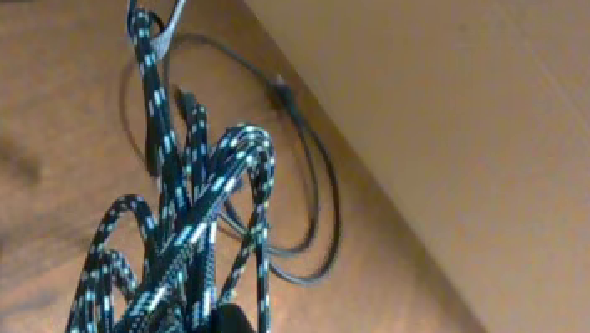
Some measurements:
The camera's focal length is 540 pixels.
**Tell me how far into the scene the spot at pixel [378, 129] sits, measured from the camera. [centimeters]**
54.7 cm

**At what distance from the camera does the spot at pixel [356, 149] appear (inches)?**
22.2 in

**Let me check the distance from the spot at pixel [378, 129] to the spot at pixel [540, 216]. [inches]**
6.2 in

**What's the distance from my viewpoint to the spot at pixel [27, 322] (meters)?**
0.222 m

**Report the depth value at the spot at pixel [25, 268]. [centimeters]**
23.3 cm

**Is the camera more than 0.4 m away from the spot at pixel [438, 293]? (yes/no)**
yes

